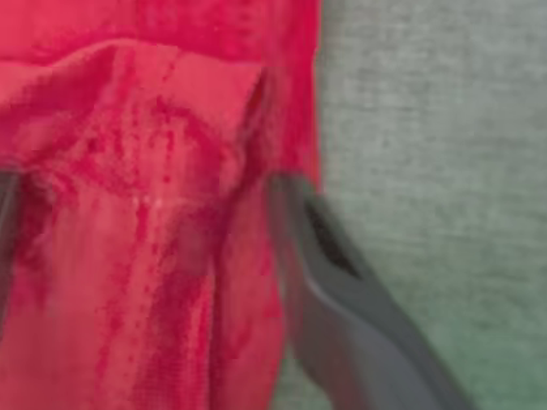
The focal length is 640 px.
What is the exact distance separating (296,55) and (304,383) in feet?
0.168

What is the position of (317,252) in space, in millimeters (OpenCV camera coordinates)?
(6, 6, 90)

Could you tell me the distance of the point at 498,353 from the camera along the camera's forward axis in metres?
0.101

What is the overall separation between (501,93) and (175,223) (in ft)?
0.176

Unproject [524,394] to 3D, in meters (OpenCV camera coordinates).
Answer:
(0.034, 0.026, 0.100)

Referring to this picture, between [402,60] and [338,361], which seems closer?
[338,361]

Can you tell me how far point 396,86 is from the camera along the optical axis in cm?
10.6

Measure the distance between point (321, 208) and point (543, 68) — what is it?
4.1 centimetres

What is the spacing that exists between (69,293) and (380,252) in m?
0.048

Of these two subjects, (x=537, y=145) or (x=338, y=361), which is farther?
(x=537, y=145)

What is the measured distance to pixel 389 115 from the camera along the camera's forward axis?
0.105m

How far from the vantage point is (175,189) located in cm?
9.7

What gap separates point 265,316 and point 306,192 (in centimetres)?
2.0

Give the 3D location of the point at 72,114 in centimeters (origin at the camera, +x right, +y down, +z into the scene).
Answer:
(-3.3, -1.5, 10.1)

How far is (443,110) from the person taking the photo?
10.5 cm

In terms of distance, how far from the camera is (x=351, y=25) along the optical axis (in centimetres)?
10.7

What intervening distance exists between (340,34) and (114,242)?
1.96 inches

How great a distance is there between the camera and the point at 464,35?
107mm

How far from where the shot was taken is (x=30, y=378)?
0.097 m

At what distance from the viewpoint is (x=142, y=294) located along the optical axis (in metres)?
0.096
